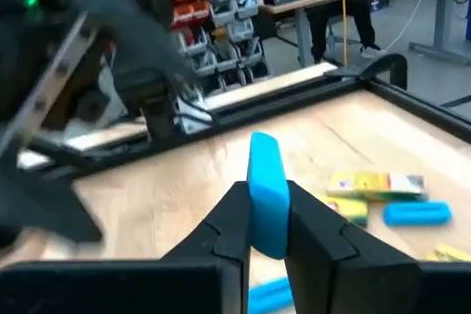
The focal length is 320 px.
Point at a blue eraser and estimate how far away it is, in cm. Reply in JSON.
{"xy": [266, 175], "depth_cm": 9.8}
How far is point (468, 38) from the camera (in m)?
2.834
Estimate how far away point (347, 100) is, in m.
0.559
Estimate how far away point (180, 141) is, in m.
0.547
